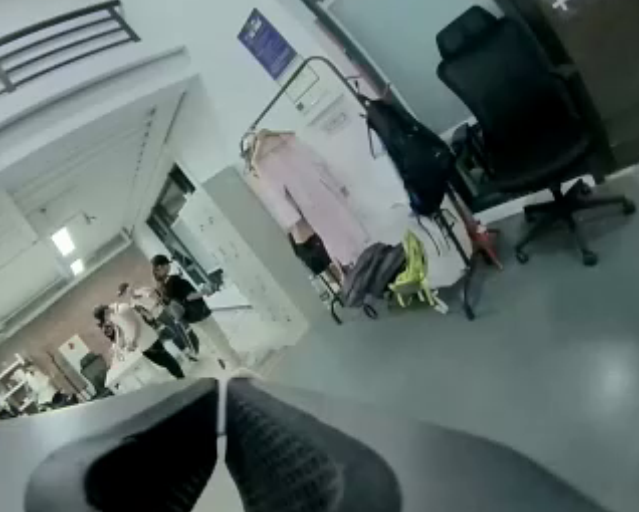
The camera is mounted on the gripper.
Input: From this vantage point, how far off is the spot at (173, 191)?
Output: ~452 cm
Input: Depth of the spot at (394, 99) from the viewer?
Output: ~208 cm
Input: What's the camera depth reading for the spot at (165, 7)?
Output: ~193 cm
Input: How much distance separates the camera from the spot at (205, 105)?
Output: ~254 cm
